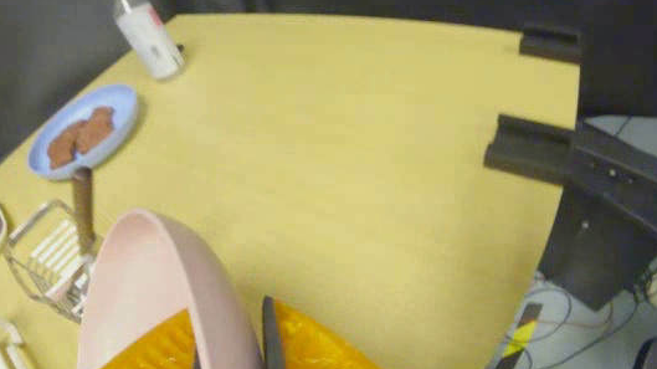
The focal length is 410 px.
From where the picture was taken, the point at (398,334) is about 260 mm away.
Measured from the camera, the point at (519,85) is 395 mm away.
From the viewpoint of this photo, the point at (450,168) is 348 mm away.
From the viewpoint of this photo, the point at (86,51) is 775 mm away.
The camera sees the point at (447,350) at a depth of 243 mm.
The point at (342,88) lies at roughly 470 mm from the camera.
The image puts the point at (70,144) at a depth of 529 mm.
